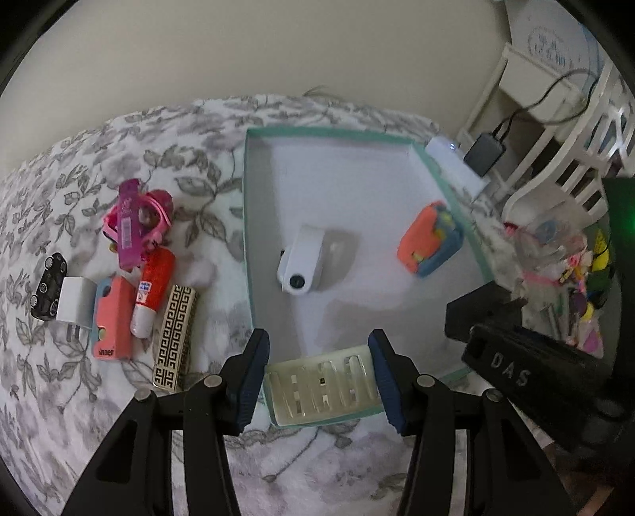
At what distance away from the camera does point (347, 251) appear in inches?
8.61

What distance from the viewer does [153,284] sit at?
0.525ft

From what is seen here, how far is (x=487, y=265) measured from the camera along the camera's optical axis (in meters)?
0.21

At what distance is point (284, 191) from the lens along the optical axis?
9.42 inches

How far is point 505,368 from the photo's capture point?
6.7cm

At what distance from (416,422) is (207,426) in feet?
0.20

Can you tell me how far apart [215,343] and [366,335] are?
0.12 m

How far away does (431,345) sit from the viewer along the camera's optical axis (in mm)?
191

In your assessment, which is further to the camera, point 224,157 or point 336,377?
point 224,157

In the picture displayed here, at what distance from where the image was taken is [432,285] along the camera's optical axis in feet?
0.71

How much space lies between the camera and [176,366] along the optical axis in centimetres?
14.2

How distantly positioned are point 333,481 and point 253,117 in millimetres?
439

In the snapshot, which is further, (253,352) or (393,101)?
(393,101)

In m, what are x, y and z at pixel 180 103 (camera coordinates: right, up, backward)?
(-0.248, 0.308, -0.313)

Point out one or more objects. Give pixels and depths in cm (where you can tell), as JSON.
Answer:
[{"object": "black controller", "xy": [48, 286]}, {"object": "patterned bar", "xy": [177, 337], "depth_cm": 15.0}, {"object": "white charger", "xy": [76, 306]}, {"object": "translucent soap dish", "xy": [322, 391], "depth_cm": 9.8}, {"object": "coral case", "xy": [113, 318], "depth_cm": 13.9}, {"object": "red tube", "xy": [153, 290], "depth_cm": 15.9}]

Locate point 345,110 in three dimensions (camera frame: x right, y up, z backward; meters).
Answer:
(0.051, 0.280, -0.354)

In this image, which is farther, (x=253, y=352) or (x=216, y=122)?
(x=216, y=122)

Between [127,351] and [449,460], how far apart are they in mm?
206
